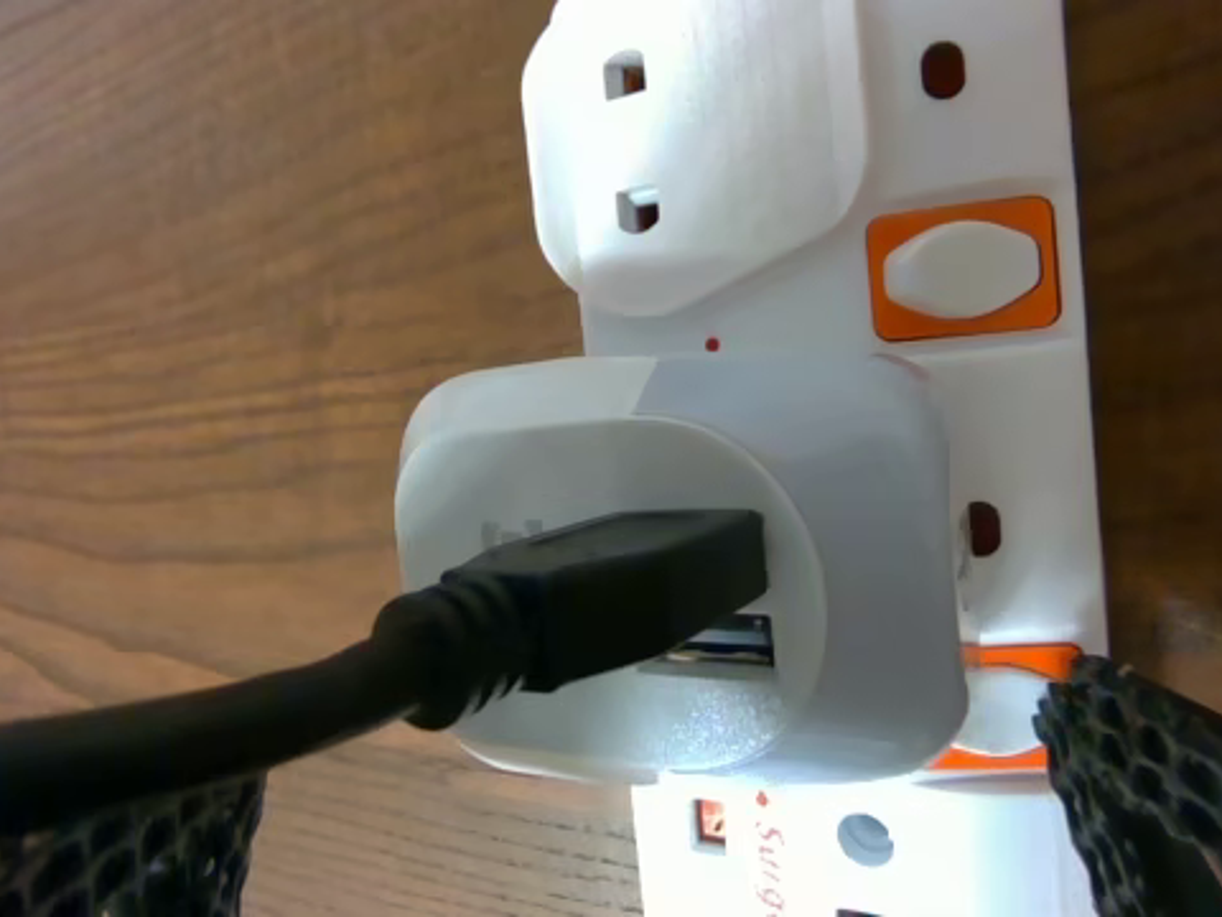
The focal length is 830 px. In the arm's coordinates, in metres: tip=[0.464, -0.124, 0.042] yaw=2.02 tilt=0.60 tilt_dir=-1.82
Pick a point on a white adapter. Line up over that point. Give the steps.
White adapter: pixel (808, 696)
Where the gripper would land: (614, 758)
Error right in the image ≈ 0.024 m
Error up in the image ≈ 0.014 m
Image right, in the arm's axes = (cos(yaw), sin(yaw)) = (cos(2.02), sin(2.02)) = (-0.434, 0.901)
Image up, in the arm's axes = (-sin(yaw), cos(yaw)) = (-0.901, -0.434)
Move = error right × image right + error up × image up = 0.024 × (-0.434, 0.901) + 0.014 × (-0.901, -0.434) = (-0.023, 0.016) m
Goal = tip + move = (0.464, -0.124) + (-0.023, 0.016) = (0.441, -0.108) m
Distance to move = √((-0.023)² + 0.016²) = 0.028 m
Already lined up (within 0.02 m)? 0.028 ≥ 0.02, so no
